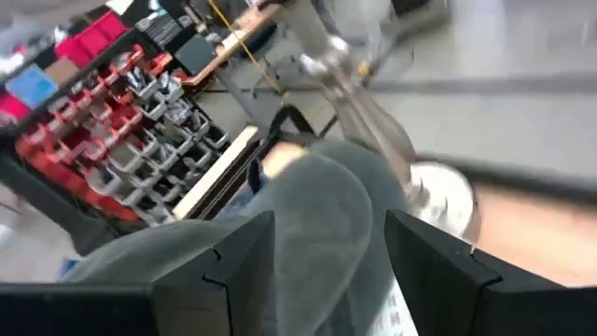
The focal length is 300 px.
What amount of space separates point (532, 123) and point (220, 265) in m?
1.652

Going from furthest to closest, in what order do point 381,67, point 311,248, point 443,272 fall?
point 381,67
point 311,248
point 443,272

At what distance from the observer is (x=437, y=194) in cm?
33.7

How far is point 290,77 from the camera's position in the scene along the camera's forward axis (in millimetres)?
3145

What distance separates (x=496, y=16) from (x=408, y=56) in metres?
0.583

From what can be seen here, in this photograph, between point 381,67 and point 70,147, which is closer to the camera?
point 70,147

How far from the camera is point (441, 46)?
2.094 m

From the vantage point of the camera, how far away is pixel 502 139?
1.358m

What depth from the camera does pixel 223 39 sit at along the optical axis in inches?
90.31

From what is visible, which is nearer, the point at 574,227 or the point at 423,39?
the point at 574,227

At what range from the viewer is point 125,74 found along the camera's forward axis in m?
1.890

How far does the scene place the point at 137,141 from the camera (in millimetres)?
2003

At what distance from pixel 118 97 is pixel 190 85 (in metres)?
0.458

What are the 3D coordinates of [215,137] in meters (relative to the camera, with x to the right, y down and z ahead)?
(-0.645, -0.250, 2.282)

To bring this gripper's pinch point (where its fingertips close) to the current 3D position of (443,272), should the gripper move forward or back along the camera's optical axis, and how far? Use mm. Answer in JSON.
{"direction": "back", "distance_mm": 39}

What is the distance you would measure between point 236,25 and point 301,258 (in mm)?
2561

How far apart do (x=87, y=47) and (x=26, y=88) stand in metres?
0.390

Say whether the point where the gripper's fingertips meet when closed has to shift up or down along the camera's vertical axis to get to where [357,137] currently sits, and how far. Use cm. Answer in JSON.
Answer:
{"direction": "up", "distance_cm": 4.7}

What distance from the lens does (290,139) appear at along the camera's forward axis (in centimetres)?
64.3

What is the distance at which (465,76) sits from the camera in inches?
69.50

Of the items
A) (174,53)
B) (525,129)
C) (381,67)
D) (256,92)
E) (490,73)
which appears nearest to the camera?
(525,129)

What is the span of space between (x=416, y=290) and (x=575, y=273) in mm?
272

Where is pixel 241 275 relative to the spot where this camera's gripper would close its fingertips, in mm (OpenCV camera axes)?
(-23, 4, -44)

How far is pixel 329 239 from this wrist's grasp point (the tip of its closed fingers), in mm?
66

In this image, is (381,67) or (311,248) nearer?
(311,248)

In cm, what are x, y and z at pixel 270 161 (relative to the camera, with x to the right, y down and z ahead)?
(-6.3, -1.9, 64.9)

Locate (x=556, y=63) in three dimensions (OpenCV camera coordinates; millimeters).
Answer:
(1246, -520, 1451)
